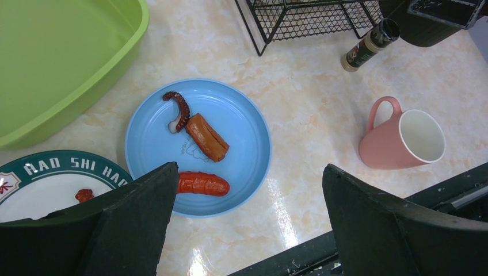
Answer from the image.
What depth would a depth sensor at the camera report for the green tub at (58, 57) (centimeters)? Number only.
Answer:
34.9
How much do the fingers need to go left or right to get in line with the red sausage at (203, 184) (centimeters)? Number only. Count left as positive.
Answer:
5.8
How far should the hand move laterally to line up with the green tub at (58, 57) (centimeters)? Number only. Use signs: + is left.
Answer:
27.0
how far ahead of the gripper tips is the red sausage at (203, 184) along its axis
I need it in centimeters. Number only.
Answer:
8.2
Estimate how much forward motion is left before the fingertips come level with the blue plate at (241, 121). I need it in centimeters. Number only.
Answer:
19.1
